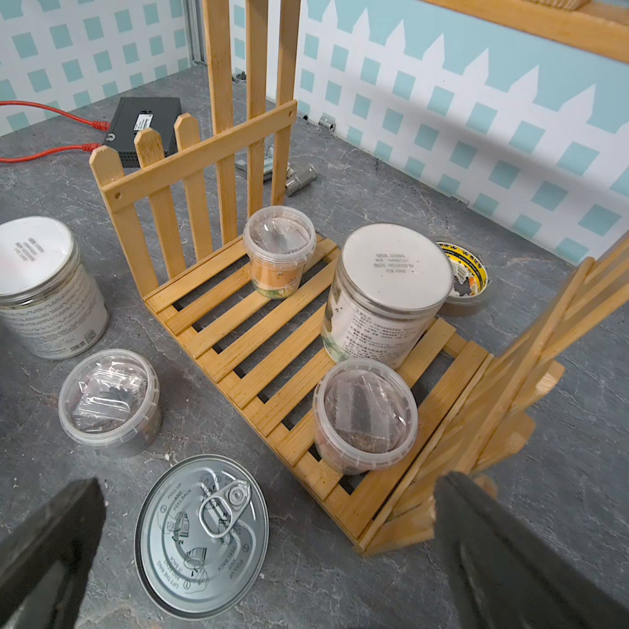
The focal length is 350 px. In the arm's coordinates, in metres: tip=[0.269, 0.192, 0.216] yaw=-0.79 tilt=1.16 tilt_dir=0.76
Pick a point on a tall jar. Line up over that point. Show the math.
Tall jar: pixel (392, 290)
Going straight down, the gripper lands at: (257, 562)
Offset right in the picture ≈ 0.093 m
Offset up in the picture ≈ 0.152 m
Picture right, in the arm's axes = (cos(yaw), sin(yaw)) = (cos(-0.79), sin(-0.79)) = (0.704, -0.710)
Picture up, in the arm's axes = (-sin(yaw), cos(yaw)) = (0.710, 0.704)
Move = offset right × picture right + offset up × picture up = 0.093 × (0.704, -0.710) + 0.152 × (0.710, 0.704) = (0.173, 0.041) m
Target = tip + move = (0.269, 0.192) + (0.173, 0.041) = (0.442, 0.233) m
Distance to move = √(0.173² + 0.041²) = 0.178 m
Lined up to begin with (within 0.02 m)? 0.178 ≥ 0.02, so no
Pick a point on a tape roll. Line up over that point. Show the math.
Tape roll: pixel (463, 271)
Going straight down, the gripper lands at: (257, 562)
Offset right in the picture ≈ 0.242 m
Offset up in the picture ≈ 0.281 m
Picture right, in the arm's axes = (cos(yaw), sin(yaw)) = (cos(-0.79), sin(-0.79)) = (0.704, -0.710)
Picture up, in the arm's axes = (-sin(yaw), cos(yaw)) = (0.710, 0.704)
Move = offset right × picture right + offset up × picture up = 0.242 × (0.704, -0.710) + 0.281 × (0.710, 0.704) = (0.370, 0.026) m
Target = tip + move = (0.269, 0.192) + (0.370, 0.026) = (0.639, 0.218) m
Distance to move = √(0.370² + 0.026²) = 0.371 m
Lined up to begin with (within 0.02 m)? 0.371 ≥ 0.02, so no
